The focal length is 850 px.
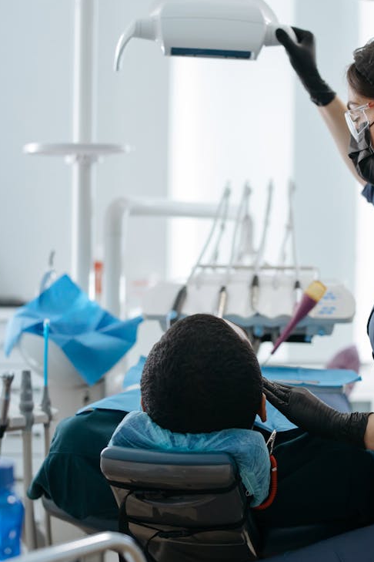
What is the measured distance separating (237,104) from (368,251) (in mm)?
811

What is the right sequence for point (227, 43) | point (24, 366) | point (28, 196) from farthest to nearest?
point (28, 196), point (24, 366), point (227, 43)

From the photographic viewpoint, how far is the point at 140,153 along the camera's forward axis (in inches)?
136

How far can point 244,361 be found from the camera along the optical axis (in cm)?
111

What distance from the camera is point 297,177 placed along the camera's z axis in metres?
3.50

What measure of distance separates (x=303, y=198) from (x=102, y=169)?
0.84 metres

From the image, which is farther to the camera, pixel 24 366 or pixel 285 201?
pixel 285 201

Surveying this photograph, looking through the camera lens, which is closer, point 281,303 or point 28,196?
point 281,303

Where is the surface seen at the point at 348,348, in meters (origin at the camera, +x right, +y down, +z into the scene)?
(0.49, 0.20, 2.57)

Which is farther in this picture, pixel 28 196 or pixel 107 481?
pixel 28 196

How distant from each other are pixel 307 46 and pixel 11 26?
6.39ft

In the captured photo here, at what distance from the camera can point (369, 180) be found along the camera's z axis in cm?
134

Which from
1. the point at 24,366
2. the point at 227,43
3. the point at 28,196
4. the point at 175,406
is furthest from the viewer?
the point at 28,196

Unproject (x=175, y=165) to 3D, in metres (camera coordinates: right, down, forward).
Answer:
(-0.05, -0.48, 3.51)

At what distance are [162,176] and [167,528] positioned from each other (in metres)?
2.47

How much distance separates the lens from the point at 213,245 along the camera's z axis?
3.63 metres

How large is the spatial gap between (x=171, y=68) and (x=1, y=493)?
2905 millimetres

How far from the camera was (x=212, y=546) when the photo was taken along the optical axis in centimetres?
112

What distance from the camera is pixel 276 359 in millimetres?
3523

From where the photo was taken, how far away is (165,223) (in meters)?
3.44

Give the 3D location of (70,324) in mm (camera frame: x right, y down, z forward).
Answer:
(-261, 98, 1903)

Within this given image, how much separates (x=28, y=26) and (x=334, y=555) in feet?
9.01

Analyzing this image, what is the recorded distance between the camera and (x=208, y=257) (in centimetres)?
368
